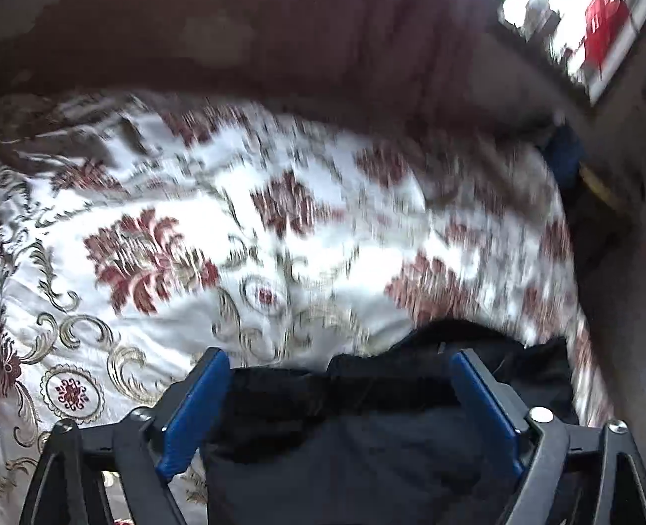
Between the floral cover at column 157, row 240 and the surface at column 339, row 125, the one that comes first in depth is the floral cover at column 157, row 240.
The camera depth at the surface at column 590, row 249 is one hundred fifty-five centimetres.
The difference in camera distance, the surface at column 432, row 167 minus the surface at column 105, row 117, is twenty-seven centimetres.
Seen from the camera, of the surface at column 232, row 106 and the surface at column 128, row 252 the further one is the surface at column 232, row 106.
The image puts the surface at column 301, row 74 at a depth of seventy-seven centimetres.
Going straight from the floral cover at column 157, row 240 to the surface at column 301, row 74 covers sixty-seven centimetres.
